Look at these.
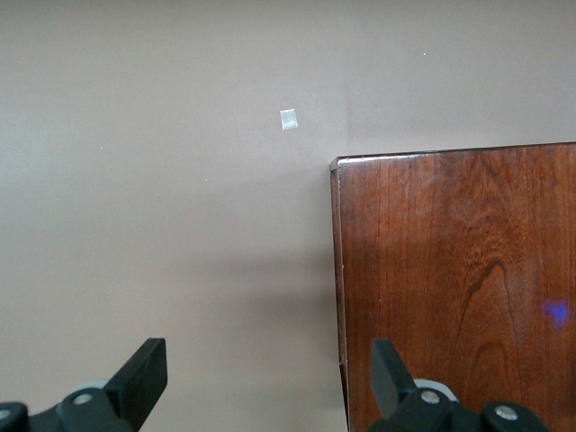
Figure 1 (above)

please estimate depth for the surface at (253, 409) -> Around 61.1 cm.
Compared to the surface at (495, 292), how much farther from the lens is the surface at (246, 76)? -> Around 18.9 cm.
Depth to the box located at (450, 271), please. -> Around 35.5 cm.
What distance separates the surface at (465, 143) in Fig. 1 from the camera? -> Around 53.8 cm.
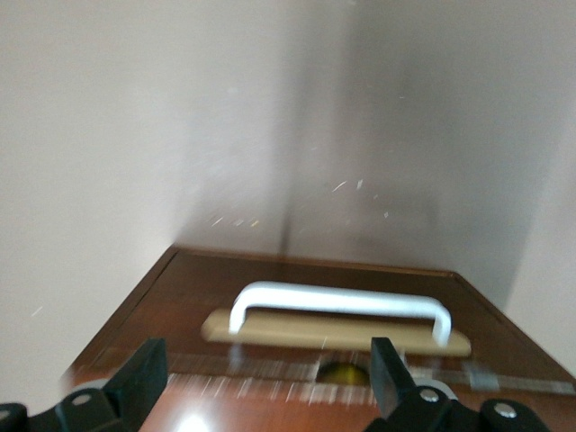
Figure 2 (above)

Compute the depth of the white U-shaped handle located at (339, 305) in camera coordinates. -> Around 25.3 cm.
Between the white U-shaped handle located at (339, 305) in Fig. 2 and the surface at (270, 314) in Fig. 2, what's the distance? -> Around 5.3 cm.
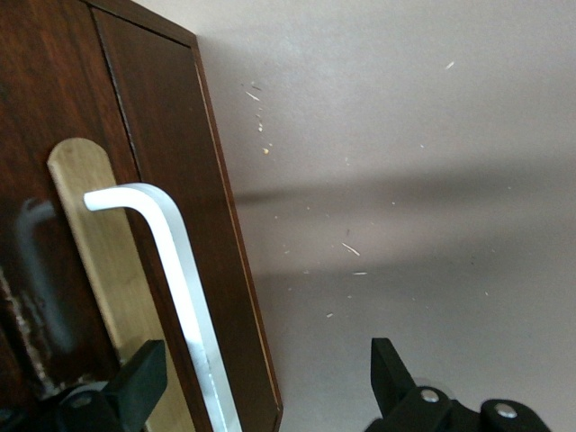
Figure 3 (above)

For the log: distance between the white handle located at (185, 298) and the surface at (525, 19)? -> Around 26.0 cm.
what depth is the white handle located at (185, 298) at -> Around 14.3 cm.
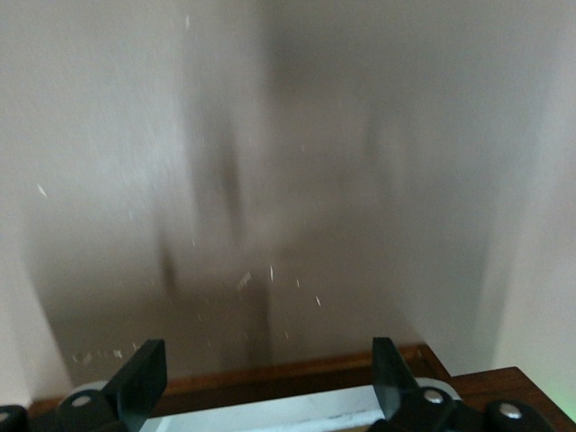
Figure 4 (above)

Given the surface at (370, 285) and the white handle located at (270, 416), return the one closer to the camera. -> The white handle located at (270, 416).
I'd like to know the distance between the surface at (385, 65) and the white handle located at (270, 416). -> Around 24.9 cm.
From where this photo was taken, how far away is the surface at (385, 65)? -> Around 23.0 cm.
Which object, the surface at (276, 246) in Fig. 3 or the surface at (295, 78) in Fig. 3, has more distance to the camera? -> The surface at (276, 246) in Fig. 3.
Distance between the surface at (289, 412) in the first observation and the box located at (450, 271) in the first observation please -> Around 41.6 cm.
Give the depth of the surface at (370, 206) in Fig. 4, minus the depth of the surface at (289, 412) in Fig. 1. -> -34.3 cm.
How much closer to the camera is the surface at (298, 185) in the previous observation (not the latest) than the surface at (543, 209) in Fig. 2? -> 12.5 cm.
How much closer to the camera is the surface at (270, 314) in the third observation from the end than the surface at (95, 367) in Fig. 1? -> 35.3 cm.
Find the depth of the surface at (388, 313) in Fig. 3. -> Around 29.4 cm.
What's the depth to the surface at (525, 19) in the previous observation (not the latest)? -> Around 21.8 cm.
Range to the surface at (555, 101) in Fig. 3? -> Around 22.9 cm.
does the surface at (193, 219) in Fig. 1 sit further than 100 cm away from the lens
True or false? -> False.
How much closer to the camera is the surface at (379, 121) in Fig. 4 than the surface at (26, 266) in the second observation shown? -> 15.9 cm.
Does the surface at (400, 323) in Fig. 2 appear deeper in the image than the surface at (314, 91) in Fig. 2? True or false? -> False.
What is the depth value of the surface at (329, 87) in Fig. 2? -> Around 35.4 cm.
